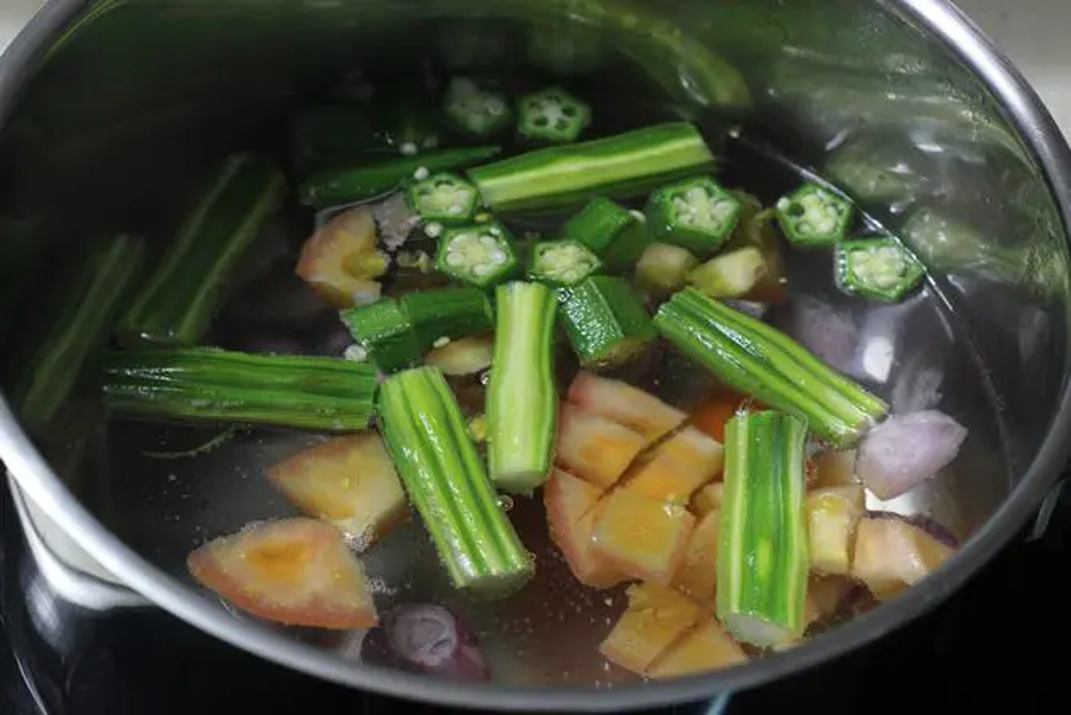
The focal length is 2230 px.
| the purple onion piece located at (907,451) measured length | 0.026 meters. |
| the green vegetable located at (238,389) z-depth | 0.496 meters. |
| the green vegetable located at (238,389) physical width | 0.015 meters. |
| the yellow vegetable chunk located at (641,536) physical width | 0.020 meters. |
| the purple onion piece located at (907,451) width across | 0.016 meters. |
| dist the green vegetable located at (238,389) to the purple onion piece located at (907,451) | 0.150 meters. |
